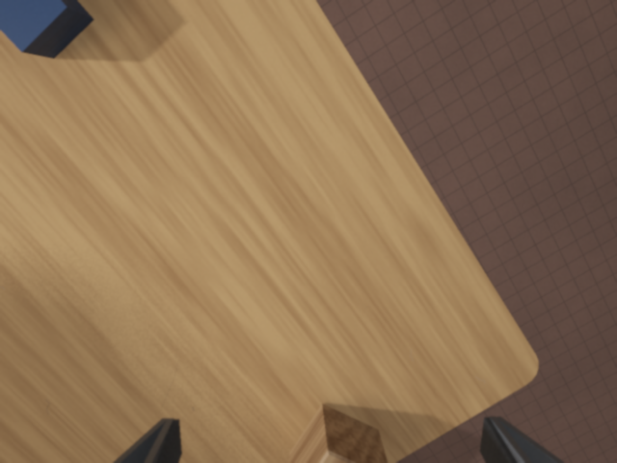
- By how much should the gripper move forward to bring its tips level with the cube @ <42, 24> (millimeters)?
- 106 mm along the approach axis.
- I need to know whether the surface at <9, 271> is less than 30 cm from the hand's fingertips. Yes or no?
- yes
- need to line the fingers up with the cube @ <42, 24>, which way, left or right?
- Should be left.
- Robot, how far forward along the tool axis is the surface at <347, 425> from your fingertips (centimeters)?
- The surface at <347, 425>: 12.9 cm.
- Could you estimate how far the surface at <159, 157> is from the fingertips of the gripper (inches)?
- My estimate: 6.9 in.
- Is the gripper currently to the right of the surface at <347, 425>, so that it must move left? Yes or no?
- no
